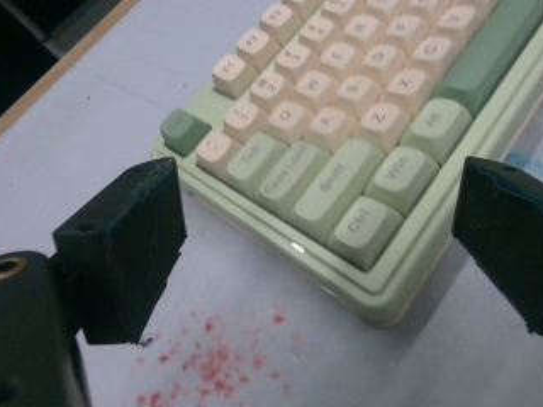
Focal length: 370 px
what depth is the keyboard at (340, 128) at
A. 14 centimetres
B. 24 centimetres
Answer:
A. 14 centimetres
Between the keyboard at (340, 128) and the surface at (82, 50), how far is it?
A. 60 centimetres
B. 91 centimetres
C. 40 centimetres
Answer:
C. 40 centimetres
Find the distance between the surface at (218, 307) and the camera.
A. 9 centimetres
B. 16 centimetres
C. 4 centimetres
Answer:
B. 16 centimetres
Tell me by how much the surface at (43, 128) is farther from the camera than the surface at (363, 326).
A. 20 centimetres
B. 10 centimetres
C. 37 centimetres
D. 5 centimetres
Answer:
A. 20 centimetres
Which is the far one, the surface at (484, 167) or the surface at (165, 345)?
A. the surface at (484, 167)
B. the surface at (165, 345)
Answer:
B. the surface at (165, 345)
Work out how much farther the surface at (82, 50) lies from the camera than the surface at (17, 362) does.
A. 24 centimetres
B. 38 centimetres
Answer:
B. 38 centimetres
